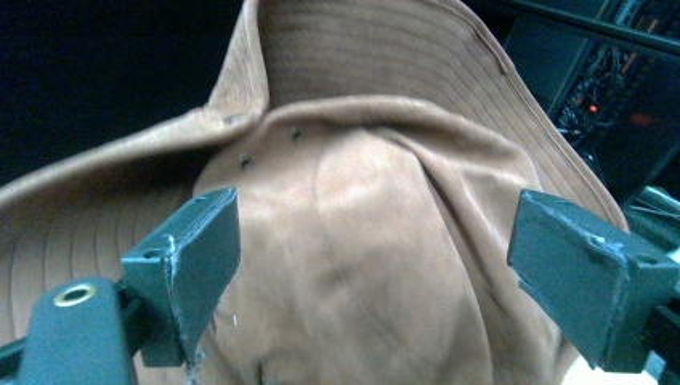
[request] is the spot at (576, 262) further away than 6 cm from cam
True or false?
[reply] True.
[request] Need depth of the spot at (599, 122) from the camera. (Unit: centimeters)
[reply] About 155.2 cm.
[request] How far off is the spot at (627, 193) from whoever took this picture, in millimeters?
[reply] About 1329 mm.
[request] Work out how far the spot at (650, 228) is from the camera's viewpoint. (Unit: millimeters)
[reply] About 1414 mm.
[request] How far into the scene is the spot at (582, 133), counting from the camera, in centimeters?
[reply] About 158.0 cm.
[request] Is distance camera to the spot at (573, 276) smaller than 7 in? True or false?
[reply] True.
